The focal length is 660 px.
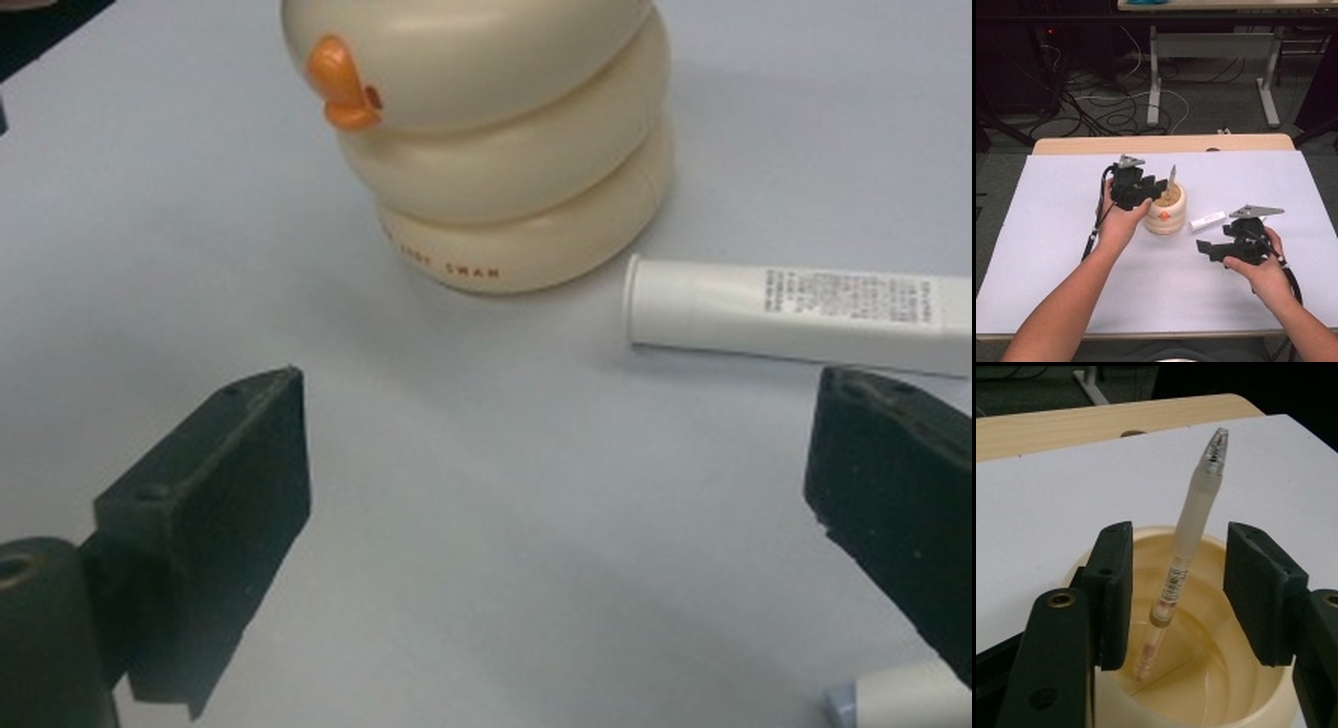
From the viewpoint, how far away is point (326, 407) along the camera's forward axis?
215 millimetres

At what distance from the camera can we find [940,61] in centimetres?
22.7

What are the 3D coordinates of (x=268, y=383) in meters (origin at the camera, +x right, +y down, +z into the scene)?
(-0.029, 0.003, 0.090)

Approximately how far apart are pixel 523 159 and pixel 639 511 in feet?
0.312

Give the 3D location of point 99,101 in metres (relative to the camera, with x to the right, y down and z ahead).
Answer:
(-0.223, -0.152, 0.381)

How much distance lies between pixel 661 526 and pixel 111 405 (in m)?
0.199

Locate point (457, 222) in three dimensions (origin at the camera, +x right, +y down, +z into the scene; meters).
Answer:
(-0.008, -0.040, 0.189)

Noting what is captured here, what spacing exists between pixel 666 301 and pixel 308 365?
122 millimetres

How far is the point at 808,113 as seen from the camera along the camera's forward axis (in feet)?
0.755

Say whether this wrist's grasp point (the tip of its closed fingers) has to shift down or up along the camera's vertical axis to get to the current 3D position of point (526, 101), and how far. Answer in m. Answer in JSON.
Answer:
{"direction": "up", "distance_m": 0.068}

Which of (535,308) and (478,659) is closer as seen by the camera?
(478,659)

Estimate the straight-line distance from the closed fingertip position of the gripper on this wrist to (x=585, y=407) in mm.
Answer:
80

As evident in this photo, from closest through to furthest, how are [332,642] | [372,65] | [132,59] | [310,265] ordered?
[372,65] → [332,642] → [310,265] → [132,59]

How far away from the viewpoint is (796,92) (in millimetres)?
238

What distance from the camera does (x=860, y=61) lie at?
0.780 ft

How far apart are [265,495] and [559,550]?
10.3cm

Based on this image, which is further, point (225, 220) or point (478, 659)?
point (225, 220)

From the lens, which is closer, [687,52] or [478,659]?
[478,659]

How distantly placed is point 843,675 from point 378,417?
139 mm

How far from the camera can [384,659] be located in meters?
0.166

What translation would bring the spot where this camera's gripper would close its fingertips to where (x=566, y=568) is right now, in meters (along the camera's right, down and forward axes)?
(0.010, 0.045, 0.054)

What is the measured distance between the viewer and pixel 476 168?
16.9 cm

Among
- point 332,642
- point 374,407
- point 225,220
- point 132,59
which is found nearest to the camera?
point 332,642

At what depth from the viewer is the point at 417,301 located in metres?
0.231

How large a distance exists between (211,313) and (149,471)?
202 millimetres

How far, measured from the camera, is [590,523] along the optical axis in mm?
171

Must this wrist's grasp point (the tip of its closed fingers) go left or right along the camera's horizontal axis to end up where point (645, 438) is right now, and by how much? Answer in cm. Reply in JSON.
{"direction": "right", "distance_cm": 3.3}
